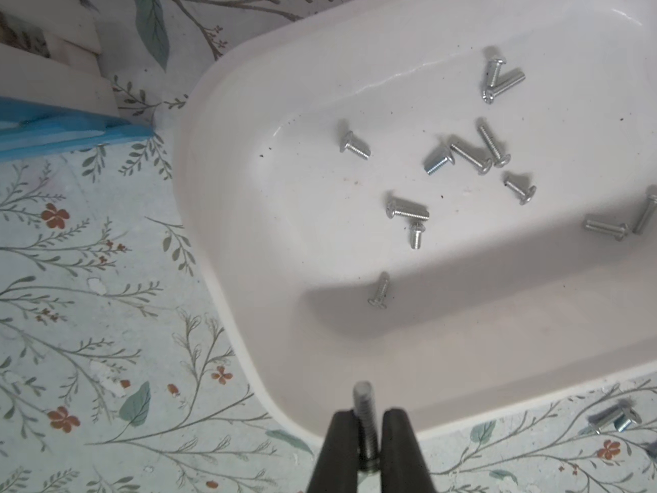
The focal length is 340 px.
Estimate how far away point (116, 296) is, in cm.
20.5
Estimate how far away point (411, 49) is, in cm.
16.3
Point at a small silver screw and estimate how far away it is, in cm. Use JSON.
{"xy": [502, 160], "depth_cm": 18.2}
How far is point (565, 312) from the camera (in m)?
0.19
